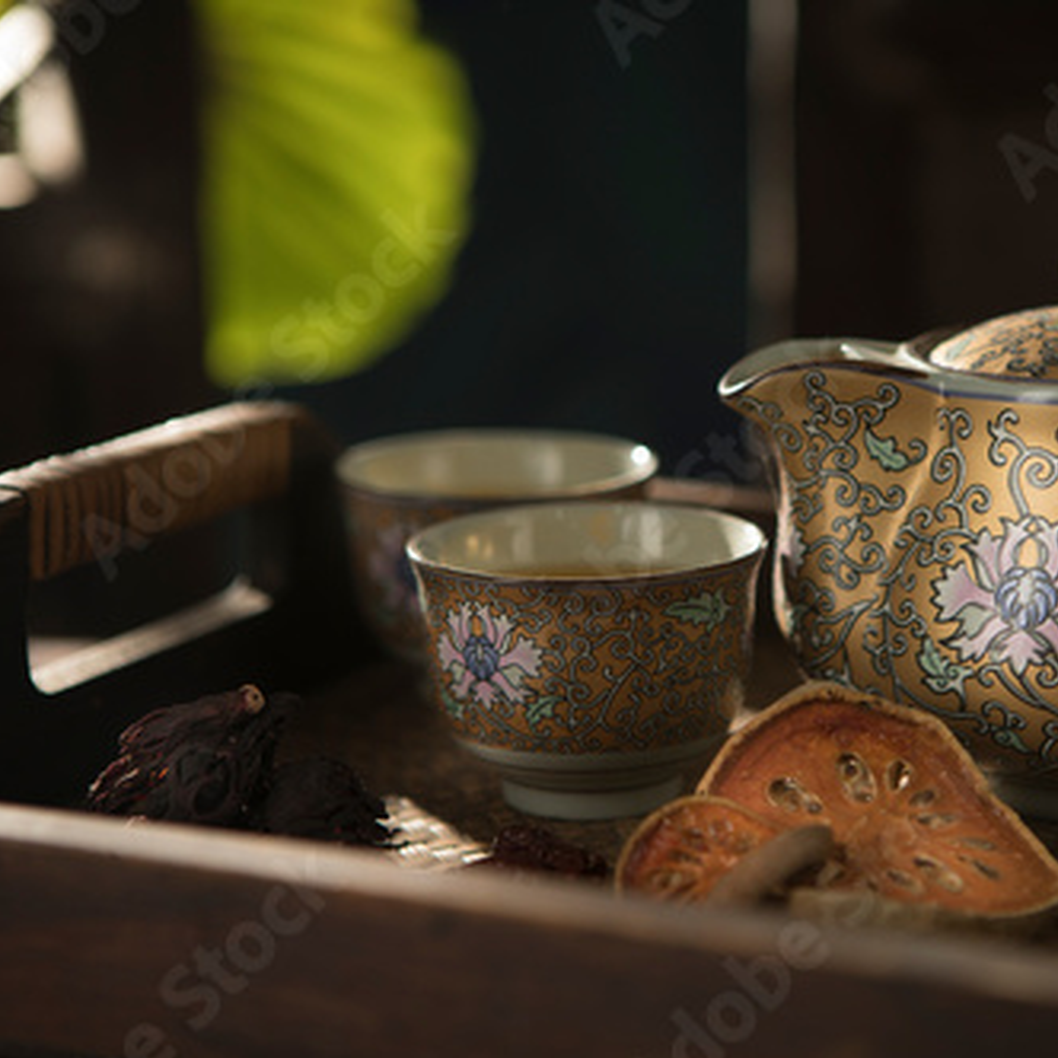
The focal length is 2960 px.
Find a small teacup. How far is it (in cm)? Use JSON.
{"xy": [591, 645], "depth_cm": 57.2}
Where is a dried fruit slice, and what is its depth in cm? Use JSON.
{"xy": [887, 804], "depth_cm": 54.5}
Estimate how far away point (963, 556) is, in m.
0.563
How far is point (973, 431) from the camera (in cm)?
56.6
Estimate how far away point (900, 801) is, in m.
0.545
